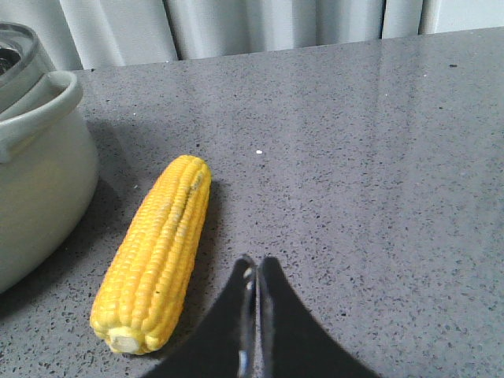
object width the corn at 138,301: 1.8 inches
